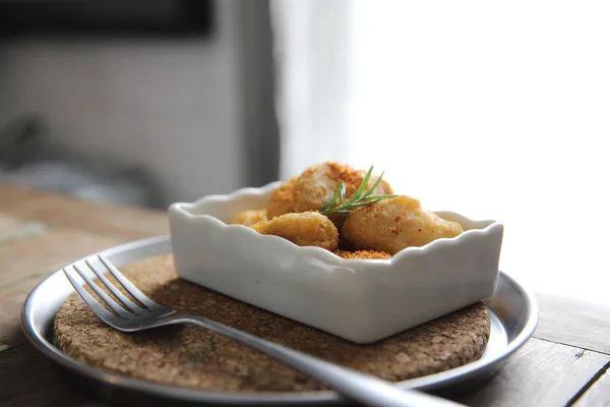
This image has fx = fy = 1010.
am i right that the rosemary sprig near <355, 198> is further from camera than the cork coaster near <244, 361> yes
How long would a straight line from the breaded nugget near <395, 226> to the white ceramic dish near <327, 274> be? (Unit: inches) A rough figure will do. ~2 inches
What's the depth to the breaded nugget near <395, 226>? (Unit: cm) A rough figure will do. Estimated at 45 centimetres.
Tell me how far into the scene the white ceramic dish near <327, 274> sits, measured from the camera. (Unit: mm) Looks like 416 millimetres.
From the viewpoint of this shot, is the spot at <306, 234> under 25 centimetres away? no
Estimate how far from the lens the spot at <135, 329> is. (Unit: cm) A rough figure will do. Approximately 42 centimetres.
